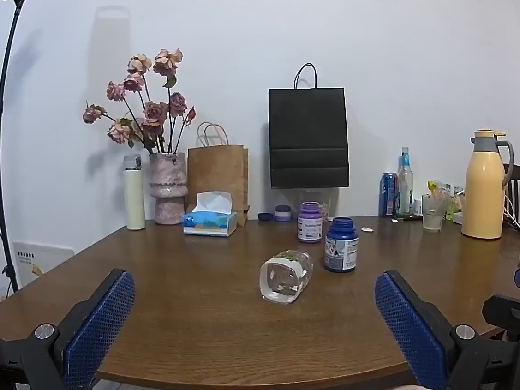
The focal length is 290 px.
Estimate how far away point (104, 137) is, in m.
0.99
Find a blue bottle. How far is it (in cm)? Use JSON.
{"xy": [340, 244], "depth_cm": 49.9}
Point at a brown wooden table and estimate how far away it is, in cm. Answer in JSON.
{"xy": [182, 310], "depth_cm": 37.4}
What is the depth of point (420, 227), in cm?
80.2
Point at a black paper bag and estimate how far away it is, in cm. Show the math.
Pixel: (308, 137)
Edge pixels: (268, 128), (346, 125)
Apparent size = √((346 - 268)² + (128 - 125)²) = 78 px
Actual size ≈ 25.1 cm
Distance = focal length · actual size / apparent size = 290 · 25.1 / 78 = 93.3 cm
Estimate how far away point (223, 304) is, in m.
0.40
